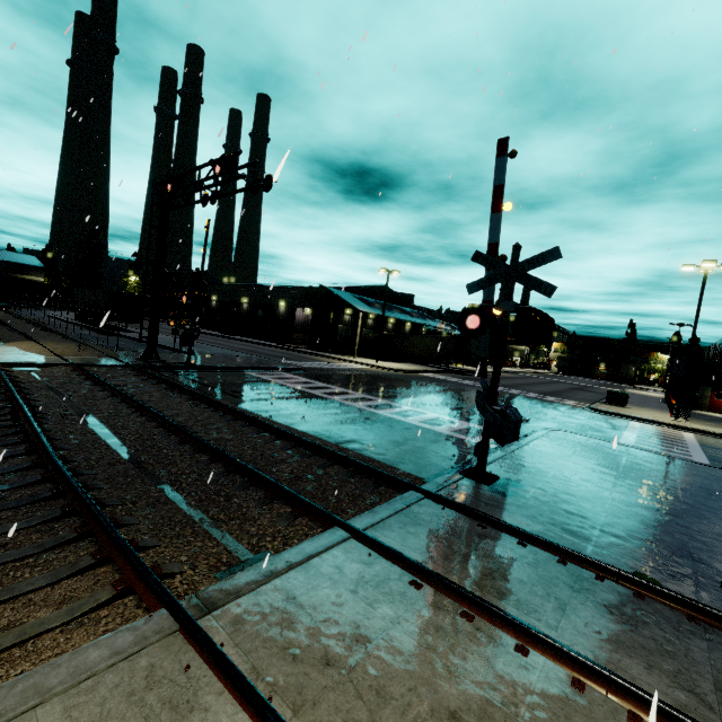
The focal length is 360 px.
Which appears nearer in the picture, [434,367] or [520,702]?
[520,702]

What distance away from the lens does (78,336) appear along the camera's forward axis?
26.6 metres

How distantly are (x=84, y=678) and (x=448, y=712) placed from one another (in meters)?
2.77

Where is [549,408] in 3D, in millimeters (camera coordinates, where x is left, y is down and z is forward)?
(-11974, 3038, 22875)

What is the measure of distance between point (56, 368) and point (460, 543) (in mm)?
16429

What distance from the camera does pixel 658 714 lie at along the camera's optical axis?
296 cm

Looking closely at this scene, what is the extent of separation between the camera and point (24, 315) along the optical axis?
39.3 meters

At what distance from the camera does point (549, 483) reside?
8328 millimetres

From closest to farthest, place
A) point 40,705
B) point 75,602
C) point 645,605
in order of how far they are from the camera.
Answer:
point 40,705 < point 75,602 < point 645,605

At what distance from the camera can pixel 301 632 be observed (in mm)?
3369

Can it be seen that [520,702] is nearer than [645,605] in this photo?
Yes

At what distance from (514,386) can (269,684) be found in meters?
36.7

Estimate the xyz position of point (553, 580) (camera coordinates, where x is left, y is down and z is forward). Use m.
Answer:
(-2.49, 2.84, 4.68)

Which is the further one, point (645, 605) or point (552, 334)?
point (552, 334)

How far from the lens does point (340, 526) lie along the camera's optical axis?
205 inches

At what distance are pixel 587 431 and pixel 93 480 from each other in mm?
18596

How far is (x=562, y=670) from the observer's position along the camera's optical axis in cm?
333

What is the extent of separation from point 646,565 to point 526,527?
1644 millimetres

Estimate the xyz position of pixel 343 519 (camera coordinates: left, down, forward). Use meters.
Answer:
(0.25, 2.29, 5.23)

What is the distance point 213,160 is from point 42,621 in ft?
44.9

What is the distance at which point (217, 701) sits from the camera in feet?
8.76

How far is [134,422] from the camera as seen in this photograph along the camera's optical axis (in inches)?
363

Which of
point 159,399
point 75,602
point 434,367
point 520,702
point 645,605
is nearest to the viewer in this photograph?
point 520,702
